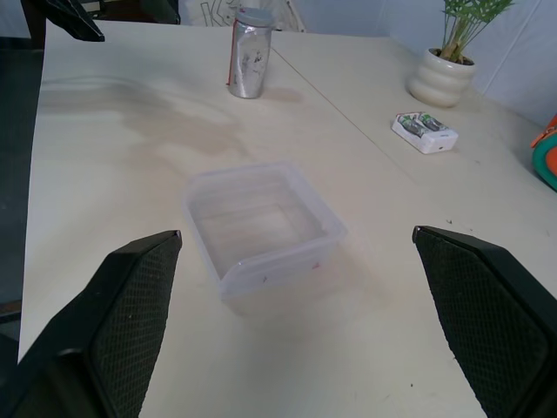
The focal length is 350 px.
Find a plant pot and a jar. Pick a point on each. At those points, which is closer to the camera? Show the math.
Plant pot: at (439, 77), depth ≈ 61.1 cm
Jar: at (248, 55), depth ≈ 47.5 cm
Depths: 47.5 < 61.1
Answer: jar
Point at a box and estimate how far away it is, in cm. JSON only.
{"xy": [261, 228], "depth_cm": 32.3}
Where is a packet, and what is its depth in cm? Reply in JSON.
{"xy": [424, 132], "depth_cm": 50.8}
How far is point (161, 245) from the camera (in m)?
0.087
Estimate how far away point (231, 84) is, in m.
0.514
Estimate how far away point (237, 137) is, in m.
0.442
